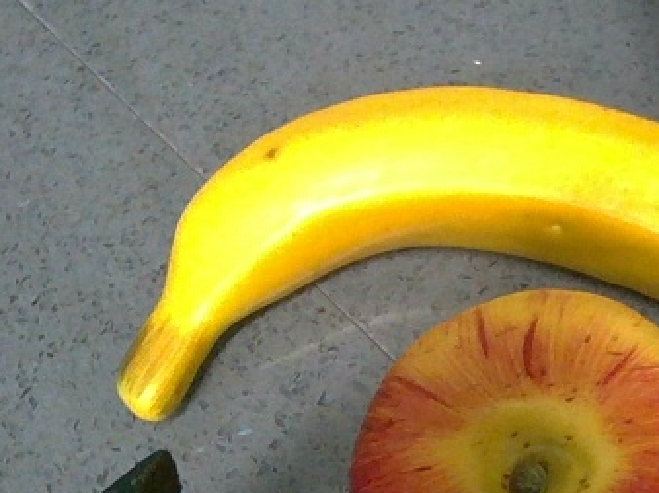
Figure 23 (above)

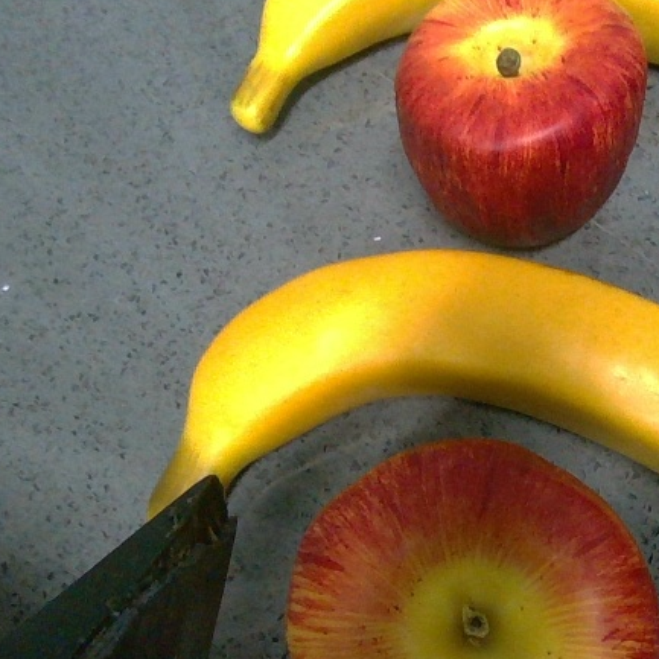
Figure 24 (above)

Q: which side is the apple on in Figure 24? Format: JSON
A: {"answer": "right"}
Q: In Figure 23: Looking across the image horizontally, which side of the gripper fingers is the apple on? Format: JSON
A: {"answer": "right"}
